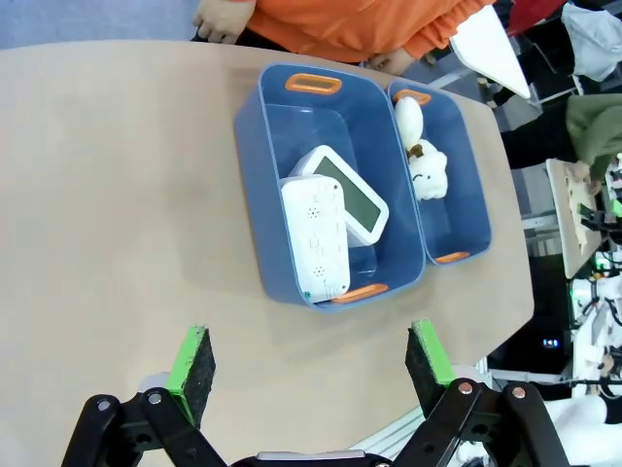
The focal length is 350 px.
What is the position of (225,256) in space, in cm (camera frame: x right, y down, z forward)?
(-9.8, 2.0, 39.9)

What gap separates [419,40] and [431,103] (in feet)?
0.495

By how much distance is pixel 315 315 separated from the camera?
0.453 meters

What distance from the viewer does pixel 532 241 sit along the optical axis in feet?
6.114

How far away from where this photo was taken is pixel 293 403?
0.417 meters

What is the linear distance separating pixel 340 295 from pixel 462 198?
1.114 feet

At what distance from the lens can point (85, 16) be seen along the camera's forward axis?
3.376 ft

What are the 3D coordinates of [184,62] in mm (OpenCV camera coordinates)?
(-164, -229, 399)

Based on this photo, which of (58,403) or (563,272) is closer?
(58,403)

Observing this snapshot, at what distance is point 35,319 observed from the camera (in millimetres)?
272

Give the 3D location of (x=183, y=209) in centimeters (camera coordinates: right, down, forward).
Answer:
(-14.3, -3.3, 37.9)

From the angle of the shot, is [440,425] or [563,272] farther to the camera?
[563,272]

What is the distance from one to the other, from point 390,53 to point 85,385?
728 millimetres

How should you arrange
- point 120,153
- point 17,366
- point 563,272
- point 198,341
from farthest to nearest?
point 563,272
point 120,153
point 17,366
point 198,341

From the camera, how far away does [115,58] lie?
0.349m

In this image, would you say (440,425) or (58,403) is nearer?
(440,425)

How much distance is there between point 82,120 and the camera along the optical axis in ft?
1.060

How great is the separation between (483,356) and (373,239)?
43.2 centimetres

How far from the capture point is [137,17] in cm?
115.8

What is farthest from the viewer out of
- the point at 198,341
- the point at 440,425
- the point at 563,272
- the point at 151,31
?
the point at 563,272

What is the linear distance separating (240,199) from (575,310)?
1.703 m

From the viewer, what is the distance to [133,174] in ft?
1.154

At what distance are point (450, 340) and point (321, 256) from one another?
37.3 cm
